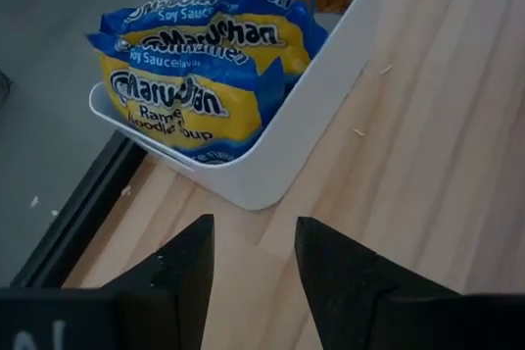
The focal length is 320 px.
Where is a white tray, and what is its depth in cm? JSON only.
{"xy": [252, 179], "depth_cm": 17.7}
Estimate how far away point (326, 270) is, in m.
0.080
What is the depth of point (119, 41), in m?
0.177
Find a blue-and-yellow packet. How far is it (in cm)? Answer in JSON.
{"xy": [264, 25], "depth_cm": 16.8}
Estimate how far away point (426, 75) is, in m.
0.228
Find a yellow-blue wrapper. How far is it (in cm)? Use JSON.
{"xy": [158, 93], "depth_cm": 17.1}
